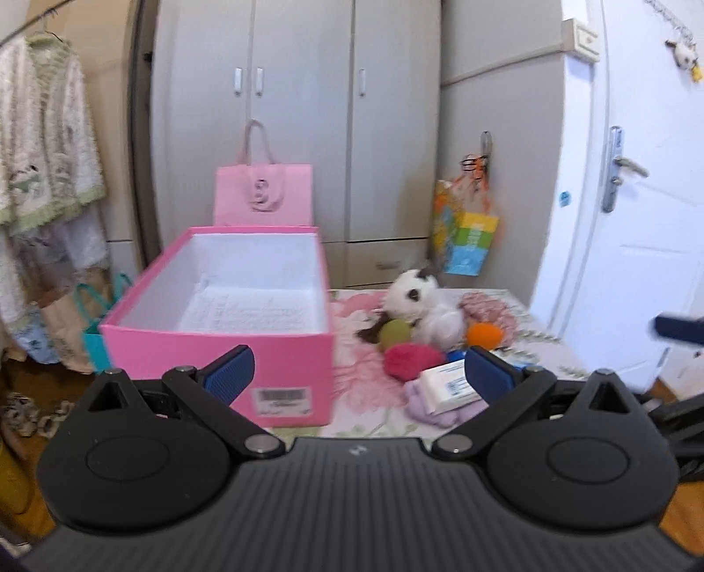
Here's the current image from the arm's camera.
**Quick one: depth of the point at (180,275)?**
The camera sees the point at (180,275) at a depth of 16.4 inches.

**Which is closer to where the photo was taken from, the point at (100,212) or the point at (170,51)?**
Of the two, the point at (100,212) and the point at (170,51), the one nearest the camera is the point at (170,51).

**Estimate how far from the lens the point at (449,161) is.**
The point at (449,161) appears at a camera distance of 45.0 inches.

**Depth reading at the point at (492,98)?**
The camera sees the point at (492,98) at a depth of 32.3 inches.

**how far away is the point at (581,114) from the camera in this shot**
Measured from the camera, the point at (581,114) is 21.4 inches away.

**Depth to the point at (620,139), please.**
From the lens, the point at (620,139) is about 22.0 inches away.

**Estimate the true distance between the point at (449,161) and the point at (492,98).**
The vector from the point at (449,161) to the point at (492,98) has a length of 13.6 inches.

